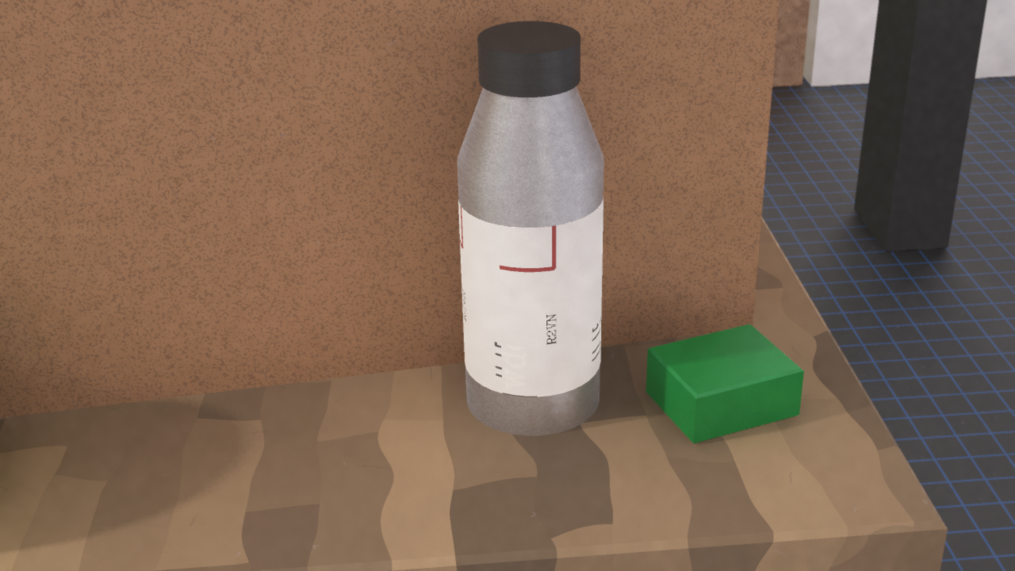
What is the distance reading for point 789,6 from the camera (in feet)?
10.65

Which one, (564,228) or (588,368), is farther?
(588,368)

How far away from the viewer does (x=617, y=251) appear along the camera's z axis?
455 millimetres

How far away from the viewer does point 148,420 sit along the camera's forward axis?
0.44 m

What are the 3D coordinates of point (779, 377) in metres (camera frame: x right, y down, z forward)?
(0.086, 0.029, 0.420)

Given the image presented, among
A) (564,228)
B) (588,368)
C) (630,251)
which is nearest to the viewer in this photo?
(564,228)

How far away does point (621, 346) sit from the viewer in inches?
18.60

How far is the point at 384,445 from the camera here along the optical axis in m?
0.42

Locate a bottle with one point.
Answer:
[531,235]

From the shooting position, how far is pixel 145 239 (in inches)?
16.54

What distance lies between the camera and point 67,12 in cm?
38.2

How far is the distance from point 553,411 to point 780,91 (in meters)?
3.02

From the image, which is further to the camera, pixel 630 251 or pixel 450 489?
pixel 630 251

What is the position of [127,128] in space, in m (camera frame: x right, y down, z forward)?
(-0.115, -0.048, 0.402)

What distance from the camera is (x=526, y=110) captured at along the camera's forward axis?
0.38m

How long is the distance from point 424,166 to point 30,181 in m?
0.12

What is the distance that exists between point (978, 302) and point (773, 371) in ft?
6.89

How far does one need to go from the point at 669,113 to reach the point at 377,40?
99 millimetres
